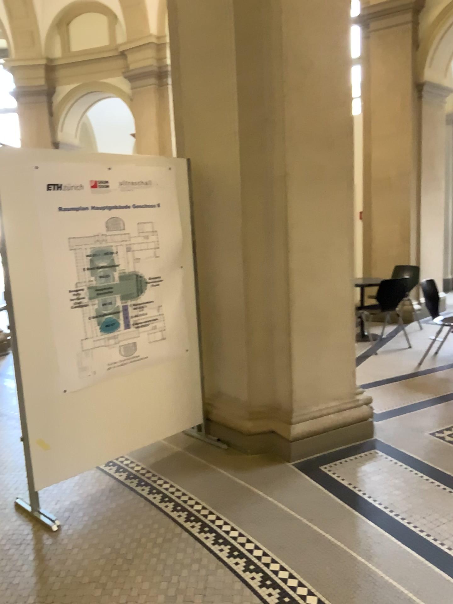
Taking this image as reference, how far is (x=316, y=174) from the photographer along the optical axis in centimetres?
314

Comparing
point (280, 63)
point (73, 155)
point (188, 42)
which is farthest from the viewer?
point (188, 42)

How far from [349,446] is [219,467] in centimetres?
88

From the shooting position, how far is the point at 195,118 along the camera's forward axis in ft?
11.0

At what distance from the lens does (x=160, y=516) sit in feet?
8.74

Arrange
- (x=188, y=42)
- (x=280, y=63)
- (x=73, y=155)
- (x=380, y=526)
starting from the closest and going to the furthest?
(x=380, y=526) → (x=73, y=155) → (x=280, y=63) → (x=188, y=42)

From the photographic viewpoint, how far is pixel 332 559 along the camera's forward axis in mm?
2275

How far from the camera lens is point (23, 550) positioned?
8.00ft

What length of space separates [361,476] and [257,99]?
2.33 m

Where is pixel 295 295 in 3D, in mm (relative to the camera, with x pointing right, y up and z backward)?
(425, 33, -3193)

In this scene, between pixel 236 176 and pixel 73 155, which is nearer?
pixel 73 155

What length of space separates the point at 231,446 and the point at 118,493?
824mm

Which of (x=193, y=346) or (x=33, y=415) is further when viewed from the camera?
(x=193, y=346)

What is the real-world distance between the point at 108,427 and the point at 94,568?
2.86ft

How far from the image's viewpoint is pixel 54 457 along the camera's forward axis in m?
2.78

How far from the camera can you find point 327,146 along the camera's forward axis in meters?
3.14

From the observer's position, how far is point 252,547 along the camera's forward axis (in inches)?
93.6

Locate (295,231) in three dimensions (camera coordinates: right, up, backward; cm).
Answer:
(42, 43, -315)

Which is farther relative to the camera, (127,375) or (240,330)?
(240,330)

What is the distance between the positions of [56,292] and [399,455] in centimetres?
230

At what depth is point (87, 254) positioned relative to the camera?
2818 mm

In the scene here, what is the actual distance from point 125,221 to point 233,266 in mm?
753

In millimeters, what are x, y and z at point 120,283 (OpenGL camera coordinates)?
(-631, 101, -2982)
